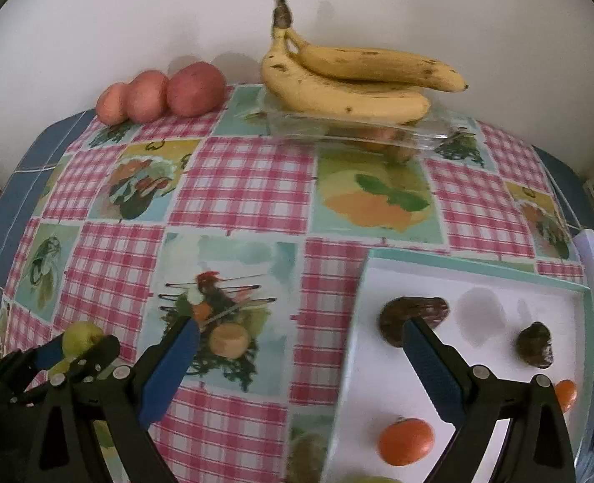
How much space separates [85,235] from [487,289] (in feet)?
1.30

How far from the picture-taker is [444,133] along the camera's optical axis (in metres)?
0.18

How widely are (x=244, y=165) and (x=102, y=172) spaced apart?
0.639ft

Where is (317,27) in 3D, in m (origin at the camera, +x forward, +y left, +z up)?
(0.245, -0.025, 0.277)

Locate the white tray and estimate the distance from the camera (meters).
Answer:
(354, 319), 0.141 meters

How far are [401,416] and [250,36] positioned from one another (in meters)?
0.44

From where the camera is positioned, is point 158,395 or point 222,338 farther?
point 222,338

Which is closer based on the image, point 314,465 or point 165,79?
point 314,465

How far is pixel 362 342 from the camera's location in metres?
0.16

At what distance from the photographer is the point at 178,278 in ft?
0.61

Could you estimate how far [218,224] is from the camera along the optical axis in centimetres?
20.5

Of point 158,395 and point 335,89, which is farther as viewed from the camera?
point 335,89

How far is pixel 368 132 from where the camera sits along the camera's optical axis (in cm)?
20.3

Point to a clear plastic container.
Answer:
(363, 131)

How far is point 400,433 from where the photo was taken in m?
0.11

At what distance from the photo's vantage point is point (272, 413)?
14.3cm

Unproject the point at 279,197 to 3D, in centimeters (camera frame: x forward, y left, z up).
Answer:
(21.5, 1.5, 3.8)

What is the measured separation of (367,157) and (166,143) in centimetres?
22.9

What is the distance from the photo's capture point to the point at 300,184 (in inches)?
8.77
